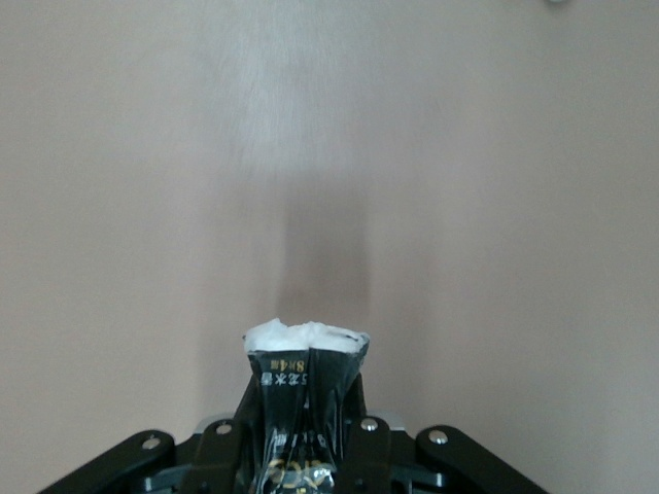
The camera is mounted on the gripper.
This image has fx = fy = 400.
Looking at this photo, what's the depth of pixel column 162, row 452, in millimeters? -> 106mm.
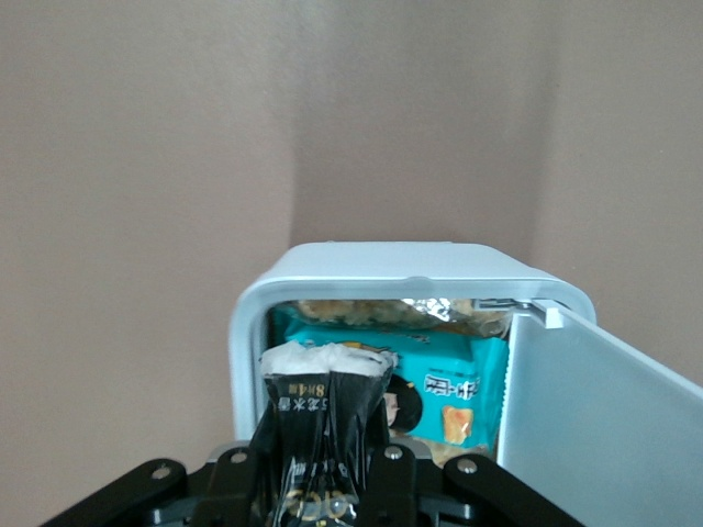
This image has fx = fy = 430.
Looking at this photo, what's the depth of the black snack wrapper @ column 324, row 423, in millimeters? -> 121mm.
